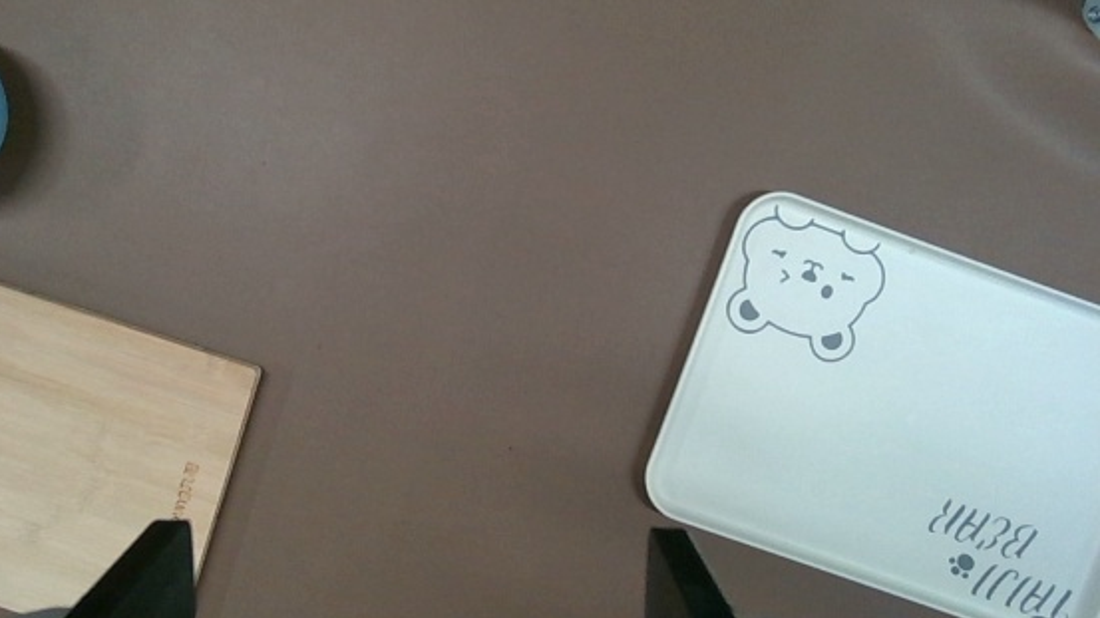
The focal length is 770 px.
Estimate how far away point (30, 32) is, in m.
0.587
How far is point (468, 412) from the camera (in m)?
0.601
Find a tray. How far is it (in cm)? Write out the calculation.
Pixel: (882, 420)
Edge pixels: (860, 580), (970, 261)
Size in pixels = sqrt((970 - 860)^2 + (580 - 261)^2) = 337 px
Real size: about 26.6 cm
Depth = focal length * real size / size in pixels = 770 * 26.6 / 337 = 60.8 cm
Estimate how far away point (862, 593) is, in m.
0.608
